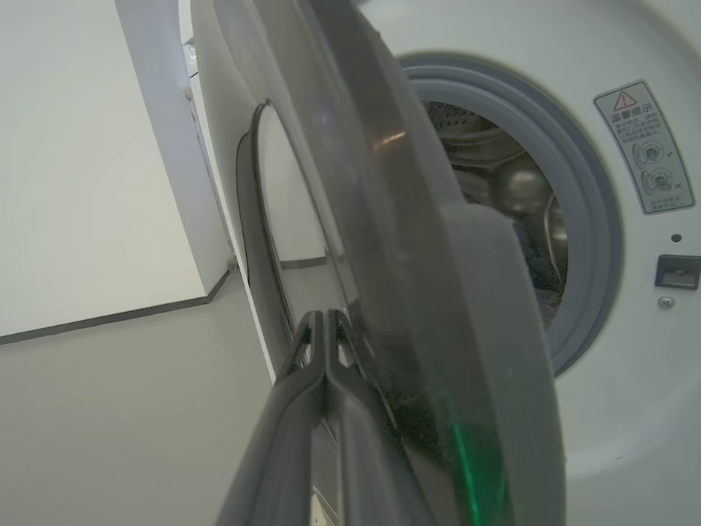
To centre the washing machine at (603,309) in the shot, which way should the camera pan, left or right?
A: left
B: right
B: right

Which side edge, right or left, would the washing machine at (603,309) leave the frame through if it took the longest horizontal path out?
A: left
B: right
A: left

